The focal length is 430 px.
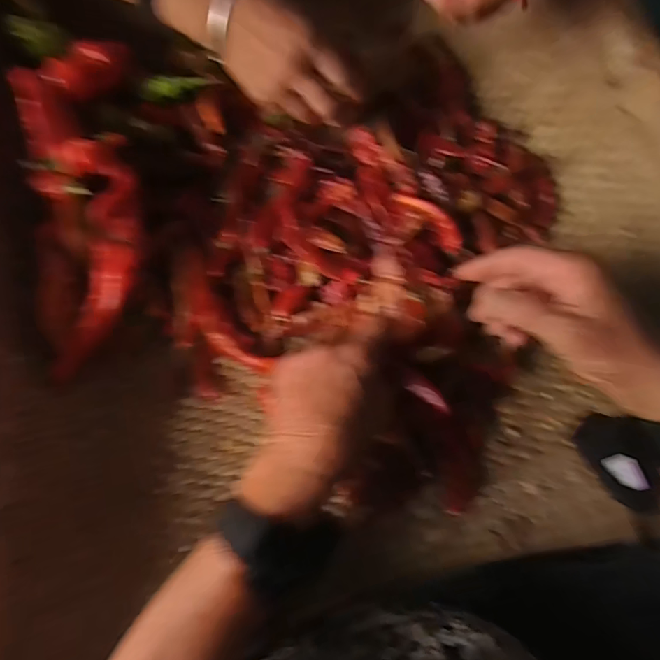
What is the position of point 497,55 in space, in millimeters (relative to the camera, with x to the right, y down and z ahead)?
(176, -288, 456)

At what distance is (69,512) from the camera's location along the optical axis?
0.978 feet

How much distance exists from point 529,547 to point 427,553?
0.244 feet

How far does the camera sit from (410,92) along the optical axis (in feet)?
1.534

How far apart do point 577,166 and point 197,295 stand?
38.3 centimetres

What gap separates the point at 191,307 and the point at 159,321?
0.098 ft

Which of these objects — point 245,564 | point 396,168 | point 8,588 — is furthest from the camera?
point 396,168

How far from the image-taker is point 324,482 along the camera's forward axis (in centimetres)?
25.4

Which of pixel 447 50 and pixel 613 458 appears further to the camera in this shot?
pixel 447 50

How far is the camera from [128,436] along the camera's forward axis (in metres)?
0.340

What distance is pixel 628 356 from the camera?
10.55 inches

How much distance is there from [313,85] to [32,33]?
240 mm

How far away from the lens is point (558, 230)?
41.8 centimetres

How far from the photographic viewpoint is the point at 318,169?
0.416m

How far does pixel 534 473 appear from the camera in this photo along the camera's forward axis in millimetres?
343

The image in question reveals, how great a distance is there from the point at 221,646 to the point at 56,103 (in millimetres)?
394

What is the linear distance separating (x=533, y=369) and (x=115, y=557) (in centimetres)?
35.6

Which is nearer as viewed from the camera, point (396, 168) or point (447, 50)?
point (396, 168)

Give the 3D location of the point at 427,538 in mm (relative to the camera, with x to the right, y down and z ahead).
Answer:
(73, 156, 325)

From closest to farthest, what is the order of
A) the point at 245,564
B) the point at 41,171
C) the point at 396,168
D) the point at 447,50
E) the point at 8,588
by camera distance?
the point at 245,564 < the point at 8,588 < the point at 41,171 < the point at 396,168 < the point at 447,50

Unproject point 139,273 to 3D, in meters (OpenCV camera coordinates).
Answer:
(-0.158, -0.047, 0.361)

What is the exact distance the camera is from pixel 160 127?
1.290 ft
